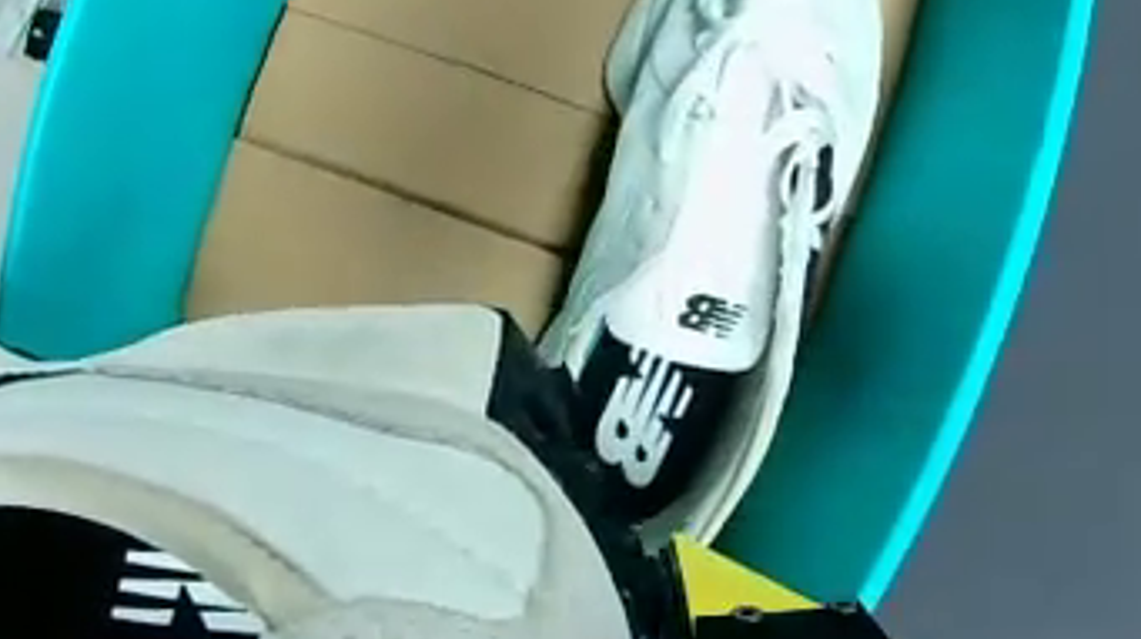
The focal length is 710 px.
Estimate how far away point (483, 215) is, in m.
0.306
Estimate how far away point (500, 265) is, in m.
0.309
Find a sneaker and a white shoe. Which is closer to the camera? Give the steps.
Sneaker: pixel (744, 61), depth ≈ 21.5 cm
White shoe: pixel (316, 456), depth ≈ 7.9 cm
Comparison: 7.9 < 21.5
Closer: white shoe
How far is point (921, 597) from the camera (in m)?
0.345
